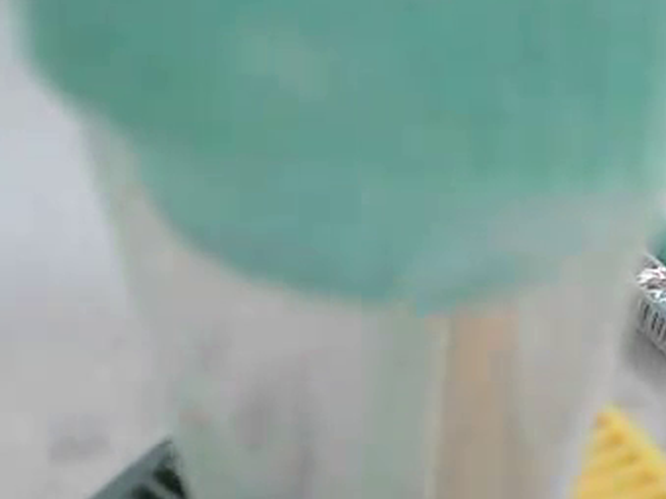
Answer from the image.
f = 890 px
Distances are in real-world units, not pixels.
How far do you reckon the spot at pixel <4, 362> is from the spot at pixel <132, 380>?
about 4.2 centimeters
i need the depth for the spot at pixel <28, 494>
about 24.8 centimeters
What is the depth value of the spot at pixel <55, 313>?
about 29.5 centimeters
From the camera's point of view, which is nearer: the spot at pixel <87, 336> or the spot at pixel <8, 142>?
the spot at pixel <87, 336>
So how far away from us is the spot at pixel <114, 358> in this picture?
about 27.9 centimeters
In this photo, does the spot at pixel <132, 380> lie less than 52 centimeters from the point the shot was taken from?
yes
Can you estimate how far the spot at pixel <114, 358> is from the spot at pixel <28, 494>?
about 4.8 centimeters
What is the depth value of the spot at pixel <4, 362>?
about 28.1 centimeters
